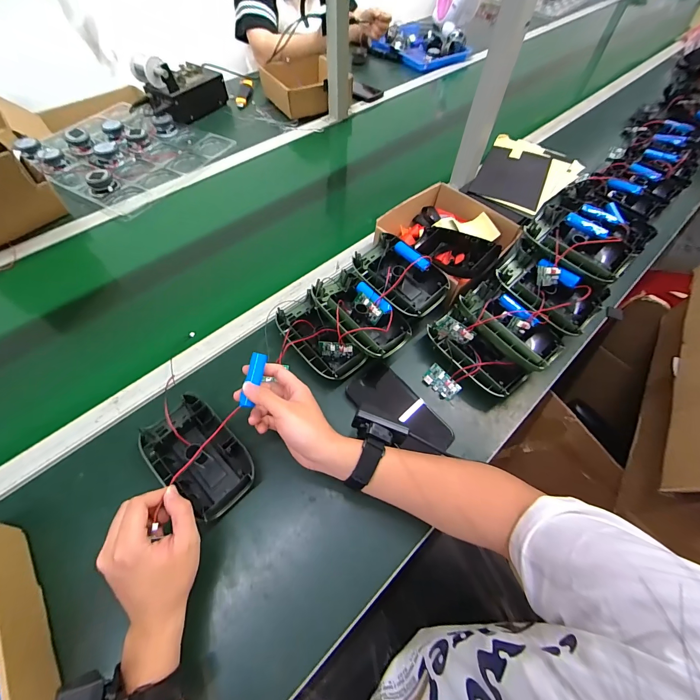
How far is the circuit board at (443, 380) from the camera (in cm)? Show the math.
Edge pixels: (427, 370), (454, 396)
True size ≈ 5.9 cm
Size in the image = √((454 - 427)² + (396 - 370)²) = 37 px
Focal length ≈ 330 px
Depth = focal length × true size / size in the image = 330 × 5.9 / 37 = 52.6 cm
